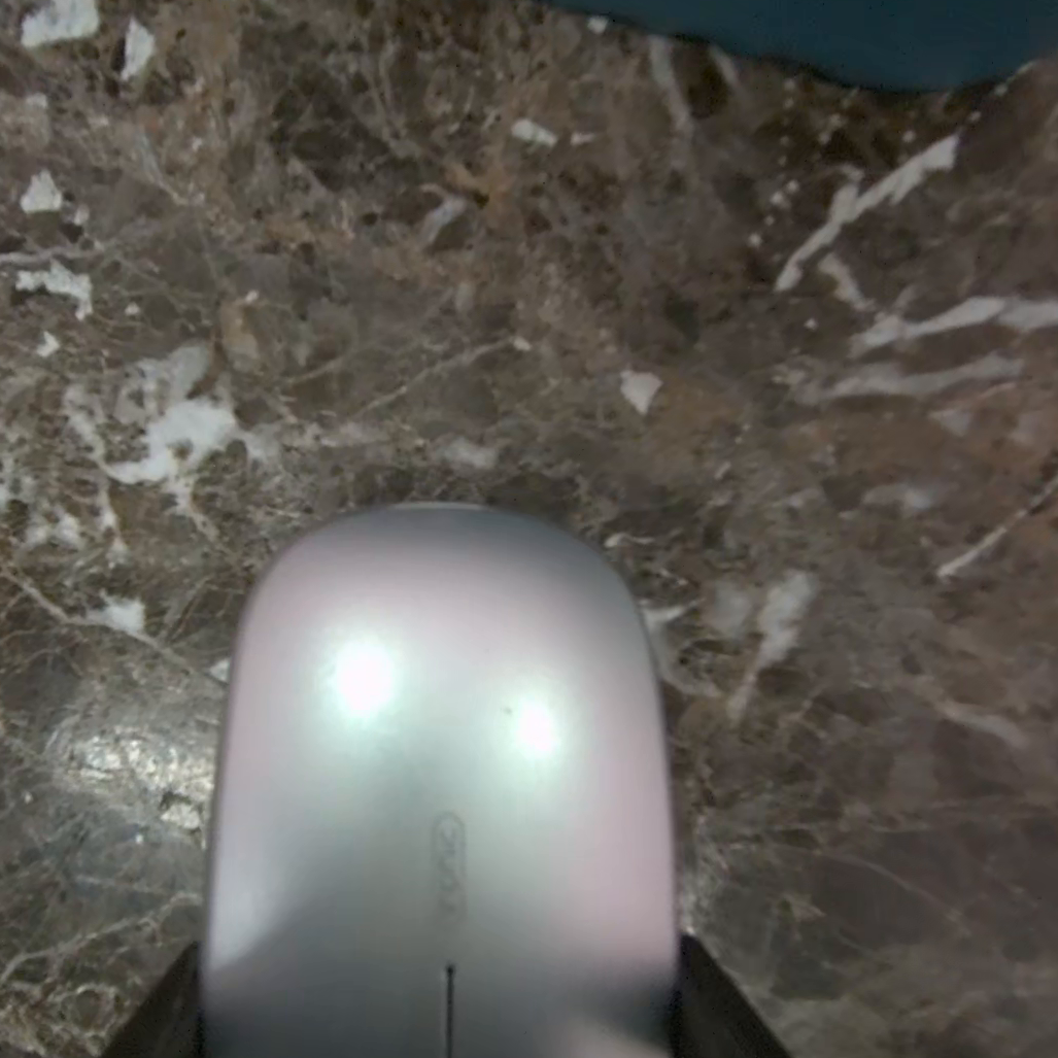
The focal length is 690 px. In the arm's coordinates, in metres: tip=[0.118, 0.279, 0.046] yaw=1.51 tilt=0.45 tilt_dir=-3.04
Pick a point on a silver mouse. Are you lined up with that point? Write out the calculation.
Silver mouse: at (439, 949)
Going straight down, the gripper lands at: (432, 984)
Offset right in the image ≈ 0.001 m
Offset up in the image ≈ 0.012 m
Image right, in the arm's axes = (cos(yaw), sin(yaw)) = (cos(1.51), sin(1.51)) = (0.061, 0.998)
Image up, in the arm's axes = (-sin(yaw), cos(yaw)) = (-0.998, 0.061)
Move = offset right · image right + offset up · image up = 0.001 · (0.061, 0.998) + 0.012 · (-0.998, 0.061) = (-0.012, 0.002) m
New position = tip + move = (0.118, 0.279) + (-0.012, 0.002) = (0.106, 0.281) m
Length of the move = √((-0.012)² + 0.002²) = 0.012 m
Lined up (within 0.02 m)? 0.012 < 0.02, so yes
